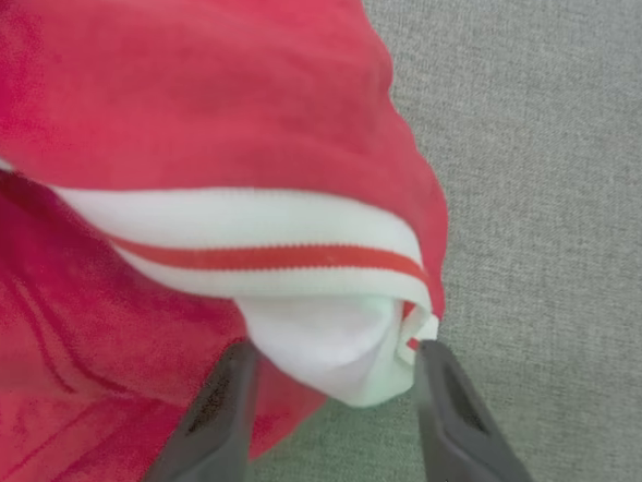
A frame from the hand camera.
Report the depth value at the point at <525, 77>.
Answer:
20.8 cm
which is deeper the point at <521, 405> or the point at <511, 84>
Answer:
the point at <511, 84>
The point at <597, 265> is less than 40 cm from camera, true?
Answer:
yes
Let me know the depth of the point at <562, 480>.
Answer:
16.2 cm
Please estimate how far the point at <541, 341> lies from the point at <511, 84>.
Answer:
9.7 cm
